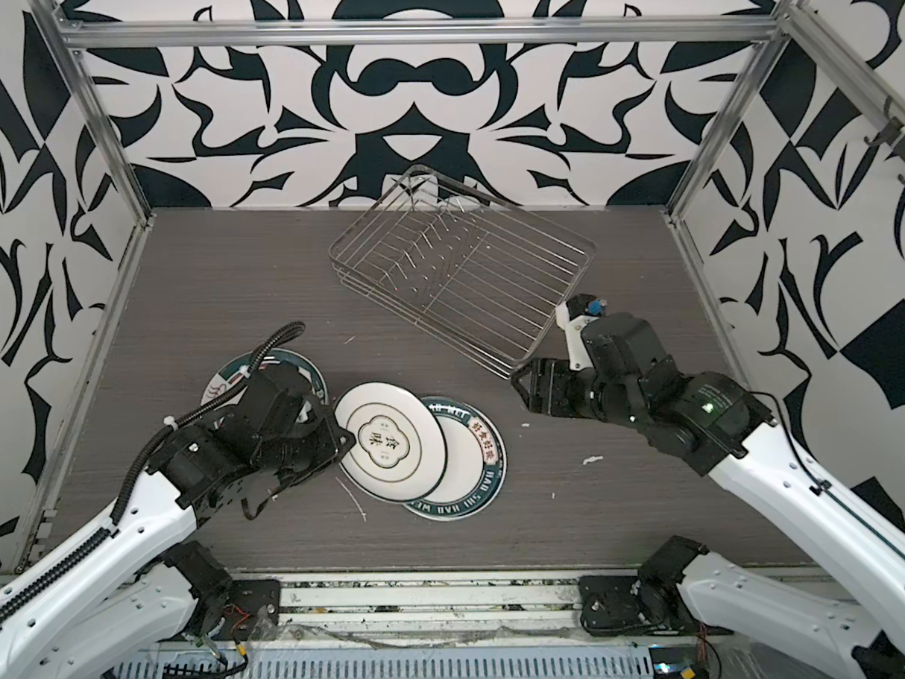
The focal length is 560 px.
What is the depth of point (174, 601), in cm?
61.1
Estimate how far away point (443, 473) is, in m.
0.780
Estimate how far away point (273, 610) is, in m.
0.749
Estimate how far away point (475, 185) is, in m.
1.229
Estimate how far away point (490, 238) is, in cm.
114.1
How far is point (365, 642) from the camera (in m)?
0.732
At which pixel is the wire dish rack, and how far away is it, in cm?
(486, 276), 109.6 cm
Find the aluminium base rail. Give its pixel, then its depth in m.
(352, 613), 0.766 m
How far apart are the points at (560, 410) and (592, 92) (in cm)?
66.4
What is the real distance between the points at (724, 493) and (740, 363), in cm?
65.8
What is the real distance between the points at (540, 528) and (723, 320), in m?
0.595
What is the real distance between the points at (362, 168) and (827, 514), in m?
0.932
